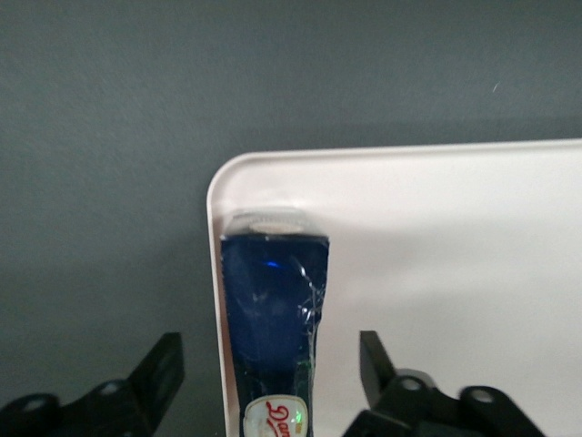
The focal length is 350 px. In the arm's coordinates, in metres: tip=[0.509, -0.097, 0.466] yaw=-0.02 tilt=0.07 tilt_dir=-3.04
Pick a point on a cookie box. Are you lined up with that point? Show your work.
Cookie box: at (273, 291)
Spot straight below the gripper: (267, 336)
Offset right in the picture ≈ 0.004 m
Offset up in the picture ≈ 0.024 m
Picture right, in the arm's axes = (cos(yaw), sin(yaw)) = (cos(-0.02), sin(-0.02)) = (1.000, -0.020)
Picture up, in the arm's axes = (-sin(yaw), cos(yaw)) = (0.020, 1.000)
Move = offset right × picture right + offset up × picture up = 0.004 × (1.000, -0.020) + 0.024 × (0.020, 1.000) = (0.004, 0.024) m
Target = tip + move = (0.509, -0.097) + (0.004, 0.024) = (0.513, -0.073) m
Length of the move = √(0.004² + 0.024²) = 0.024 m
Lined up (within 0.02 m)? 0.024 ≥ 0.02, so no
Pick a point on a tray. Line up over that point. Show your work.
Tray: at (436, 237)
Spot straight below the gripper: (267, 336)
Offset right in the picture ≈ 0.087 m
Offset up in the picture ≈ 0.038 m
Picture right, in the arm's axes = (cos(yaw), sin(yaw)) = (cos(-0.02), sin(-0.02)) = (1.000, -0.020)
Picture up, in the arm's axes = (-sin(yaw), cos(yaw)) = (0.020, 1.000)
Move = offset right × picture right + offset up × picture up = 0.087 × (1.000, -0.020) + 0.038 × (0.020, 1.000) = (0.088, 0.036) m
Target = tip + move = (0.509, -0.097) + (0.088, 0.036) = (0.597, -0.061) m
Length of the move = √(0.088² + 0.036²) = 0.095 m
Already lined up (within 0.02 m)? 0.095 ≥ 0.02, so no
